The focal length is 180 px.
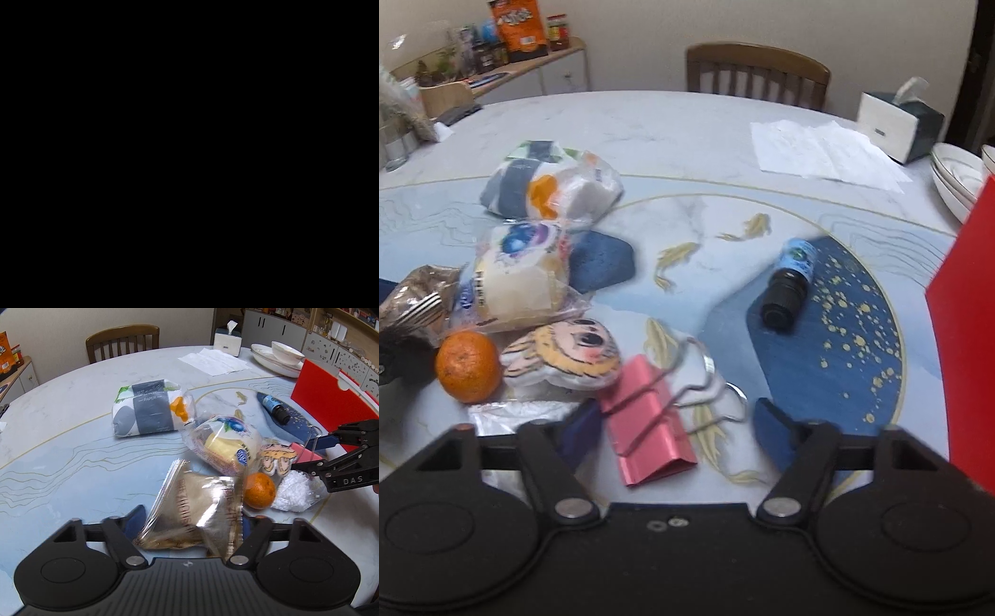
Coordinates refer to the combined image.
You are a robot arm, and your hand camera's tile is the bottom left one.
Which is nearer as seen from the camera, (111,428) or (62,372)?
(111,428)

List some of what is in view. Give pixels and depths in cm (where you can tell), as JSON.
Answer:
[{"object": "plain cream wall", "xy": [70, 322]}, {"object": "round marble desk", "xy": [70, 397], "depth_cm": 28.9}, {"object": "wooden chair", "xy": [123, 332], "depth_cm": 78.5}]

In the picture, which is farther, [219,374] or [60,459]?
[219,374]

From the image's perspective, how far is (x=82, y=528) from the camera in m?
0.078

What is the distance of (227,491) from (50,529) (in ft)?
0.602

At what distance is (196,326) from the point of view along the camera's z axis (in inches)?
40.10

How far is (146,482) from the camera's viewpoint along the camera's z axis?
185mm

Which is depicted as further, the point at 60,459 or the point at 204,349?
the point at 204,349

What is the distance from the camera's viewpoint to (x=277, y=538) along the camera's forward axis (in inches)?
3.30

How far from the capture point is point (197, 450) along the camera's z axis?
183 millimetres

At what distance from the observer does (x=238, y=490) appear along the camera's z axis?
0.127 m

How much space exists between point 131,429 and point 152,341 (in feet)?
3.236

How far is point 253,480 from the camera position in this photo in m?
0.158

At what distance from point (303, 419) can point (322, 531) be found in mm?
233

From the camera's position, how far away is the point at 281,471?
0.562ft

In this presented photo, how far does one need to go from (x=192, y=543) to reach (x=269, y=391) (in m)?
0.364

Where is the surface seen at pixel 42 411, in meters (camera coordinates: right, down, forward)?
(-0.302, -0.113, 0.264)

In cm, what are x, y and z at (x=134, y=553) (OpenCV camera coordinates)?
(-2.2, 3.6, 6.4)
